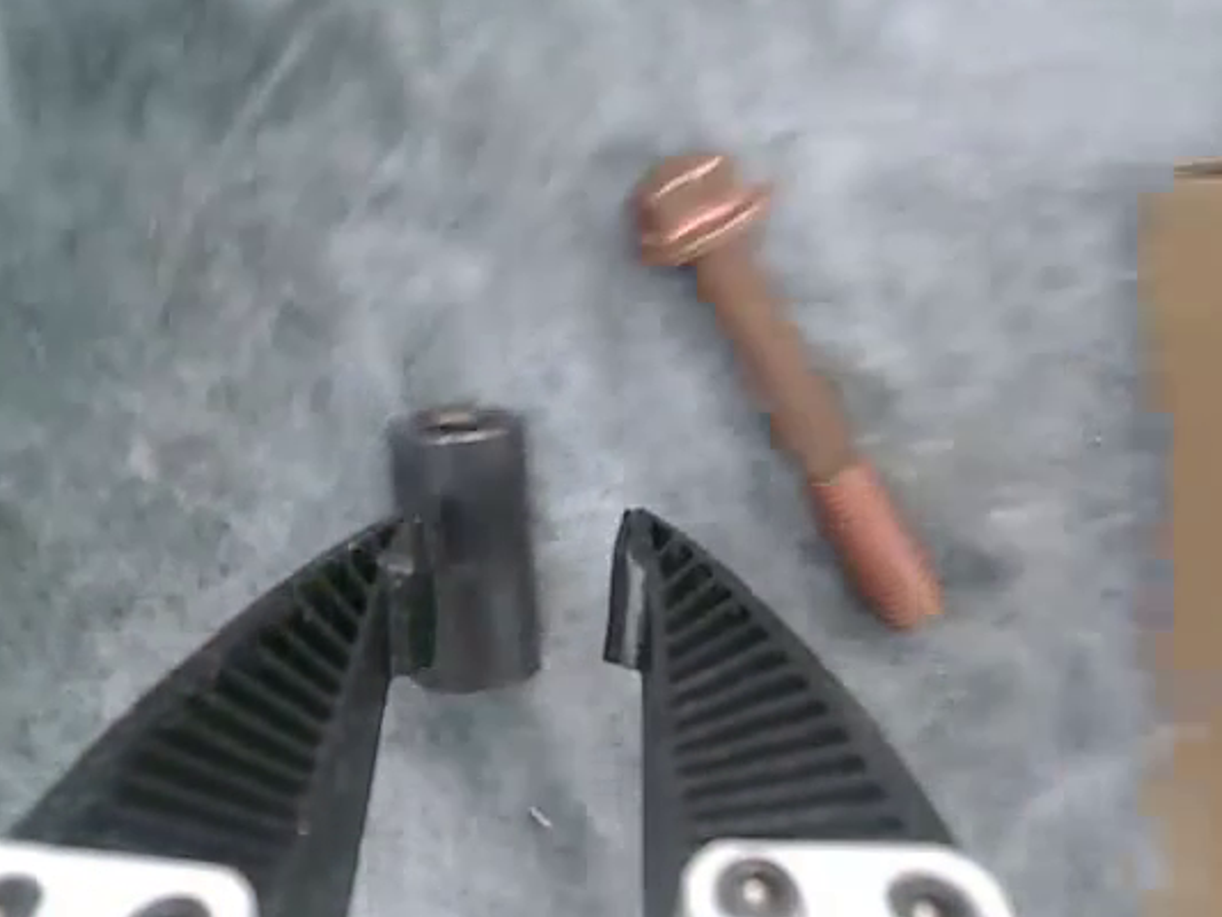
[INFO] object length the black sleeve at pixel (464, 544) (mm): 35
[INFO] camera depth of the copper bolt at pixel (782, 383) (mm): 138
